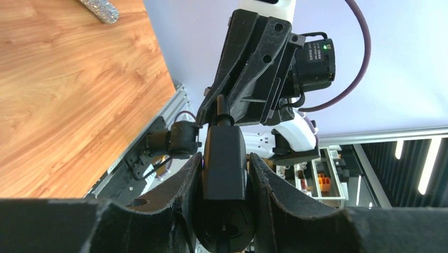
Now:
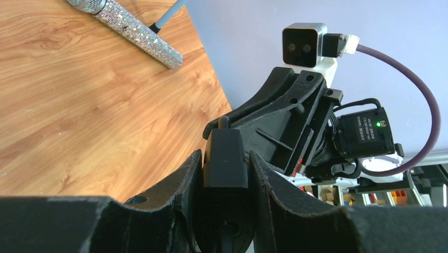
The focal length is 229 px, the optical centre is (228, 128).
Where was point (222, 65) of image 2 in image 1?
[166, 33]
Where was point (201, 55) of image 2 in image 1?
[143, 19]
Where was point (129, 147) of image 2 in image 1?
[48, 90]
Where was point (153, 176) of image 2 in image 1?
[75, 123]
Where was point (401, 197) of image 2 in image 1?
[326, 185]
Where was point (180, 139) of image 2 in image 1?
[109, 95]
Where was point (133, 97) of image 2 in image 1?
[57, 41]
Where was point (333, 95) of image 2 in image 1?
moved
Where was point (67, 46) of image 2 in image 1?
out of view
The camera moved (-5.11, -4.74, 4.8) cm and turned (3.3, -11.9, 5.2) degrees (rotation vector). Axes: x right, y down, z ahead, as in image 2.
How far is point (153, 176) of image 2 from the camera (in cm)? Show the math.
Match in image 1: (75, 123)
Lens distortion: small
With the camera's turn undone = (75, 123) rotated by (-3.3, 11.9, -5.2) degrees = (137, 147)
Shift in y = 147 − 176 = -29 px
Pixels from centre = 147 − 128 = 19 px
Depth = (focal length × move down − pixels from centre × move ahead) ÷ shift = (229 × (-4.74) − 19 × 4.8) ÷ (-29) = (-1085.46 − 91.2) ÷ (-29) = -1176.66 ÷ (-29) = 40.6 cm
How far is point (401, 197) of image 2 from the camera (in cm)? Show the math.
Match in image 1: (326, 185)
Lens distortion: small
With the camera's turn undone = (326, 185) rotated by (-3.3, 11.9, -5.2) degrees = (397, 195)
Shift in x = 397 − 401 = -4 px, too small to triangulate
Depth by eye ≈ 385.6 cm
